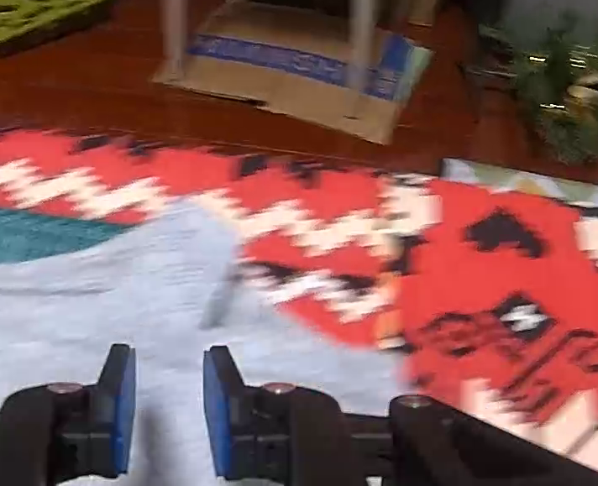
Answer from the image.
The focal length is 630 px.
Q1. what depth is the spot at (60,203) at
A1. Estimated at 0.262 meters.

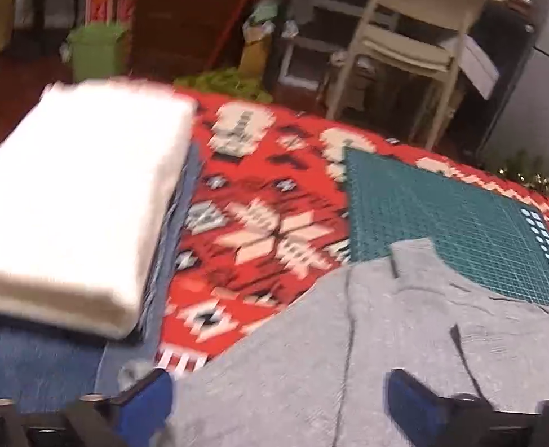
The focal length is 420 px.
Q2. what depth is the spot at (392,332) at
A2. Estimated at 0.282 meters.

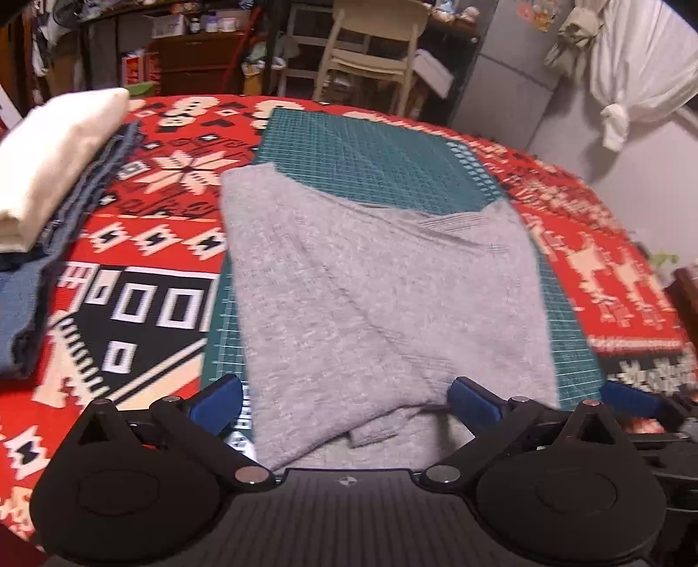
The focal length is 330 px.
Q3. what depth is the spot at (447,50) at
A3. Estimated at 1.219 meters.

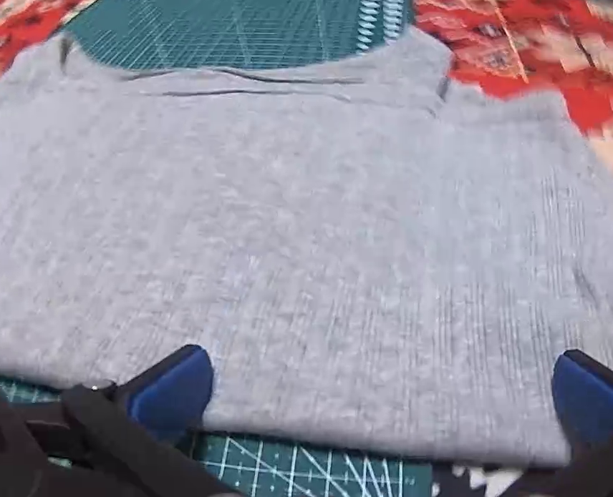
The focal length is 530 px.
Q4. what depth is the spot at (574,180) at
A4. Estimated at 0.214 meters.

